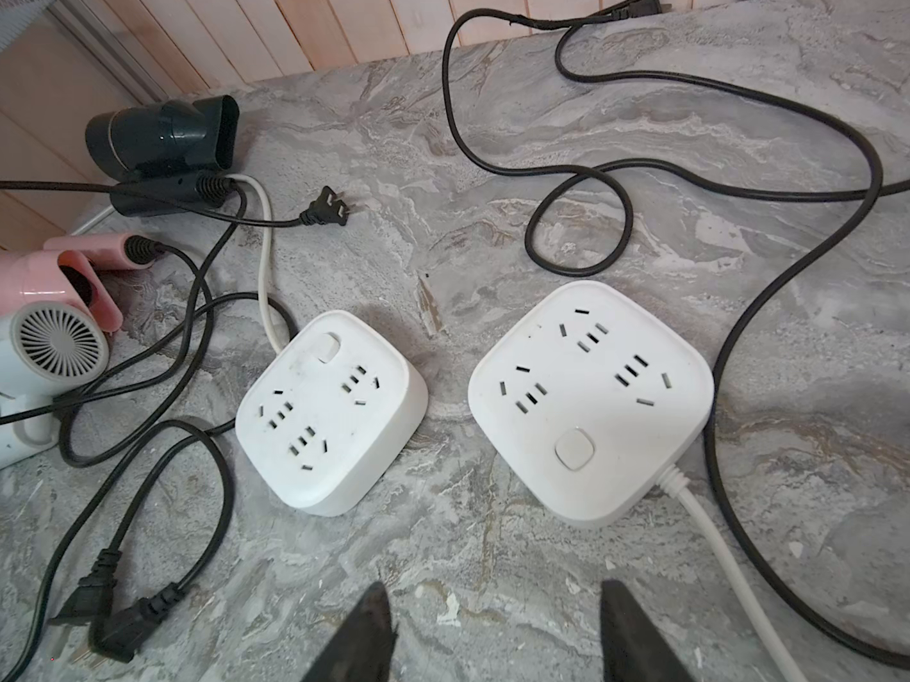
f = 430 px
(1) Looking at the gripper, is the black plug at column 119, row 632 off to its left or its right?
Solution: left
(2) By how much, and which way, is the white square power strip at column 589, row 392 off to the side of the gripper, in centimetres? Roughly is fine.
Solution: 4 right
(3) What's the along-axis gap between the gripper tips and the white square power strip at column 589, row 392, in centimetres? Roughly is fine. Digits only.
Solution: 12
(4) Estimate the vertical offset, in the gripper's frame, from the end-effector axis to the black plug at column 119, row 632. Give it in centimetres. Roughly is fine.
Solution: 14 down
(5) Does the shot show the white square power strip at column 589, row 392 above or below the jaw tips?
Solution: above
